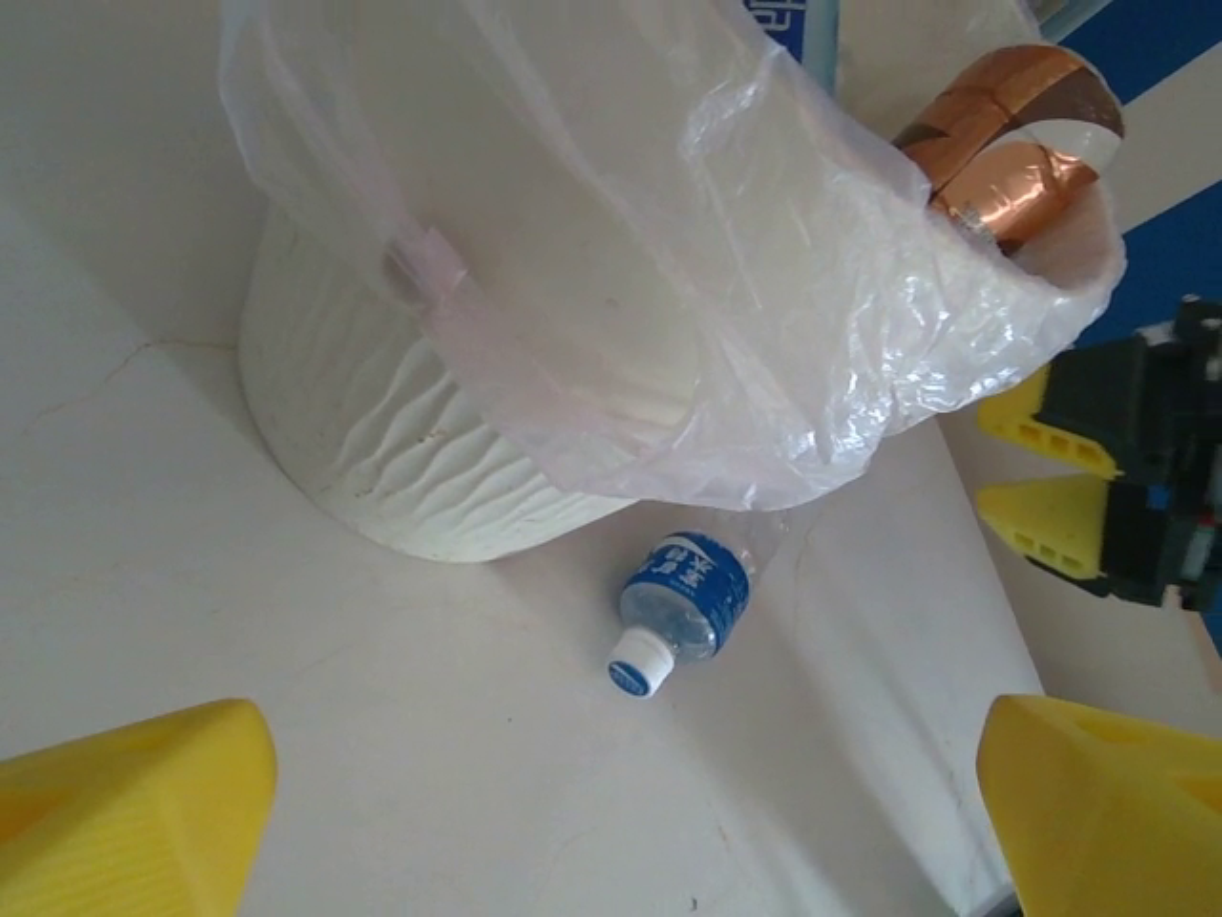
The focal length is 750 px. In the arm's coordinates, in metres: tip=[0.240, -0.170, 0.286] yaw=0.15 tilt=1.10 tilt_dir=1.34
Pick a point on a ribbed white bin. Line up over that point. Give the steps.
Ribbed white bin: pixel (421, 440)
Spot straight below the gripper: (203, 841)
Error right in the image ≈ 0.023 m
Error up in the image ≈ 0.129 m
Image right, in the arm's axes = (cos(yaw), sin(yaw)) = (cos(0.15), sin(0.15)) = (0.989, 0.149)
Image up, in the arm's axes = (-sin(yaw), cos(yaw)) = (-0.149, 0.989)
Move = error right × image right + error up × image up = 0.023 × (0.989, 0.149) + 0.129 × (-0.149, 0.989) = (0.004, 0.131) m
Goal = tip + move = (0.240, -0.170) + (0.004, 0.131) = (0.244, -0.039) m
Length of the move = √(0.004² + 0.131²) = 0.131 m
Already lined up (within 0.02 m)? 0.131 ≥ 0.02, so no
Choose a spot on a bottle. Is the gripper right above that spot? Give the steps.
Bottle: pixel (686, 597)
Spot straight below the gripper: (203, 841)
Error right in the image ≈ 0.196 m
Error up in the image ≈ 0.120 m
Image right, in the arm's axes = (cos(yaw), sin(yaw)) = (cos(0.15), sin(0.15)) = (0.989, 0.149)
Image up, in the arm's axes = (-sin(yaw), cos(yaw)) = (-0.149, 0.989)
Move = error right × image right + error up × image up = 0.196 × (0.989, 0.149) + 0.120 × (-0.149, 0.989) = (0.176, 0.148) m
Goal = tip + move = (0.240, -0.170) + (0.176, 0.148) = (0.416, -0.022) m
Length of the move = √(0.176² + 0.148²) = 0.230 m
Lined up (within 0.02 m)? 0.230 ≥ 0.02, so no
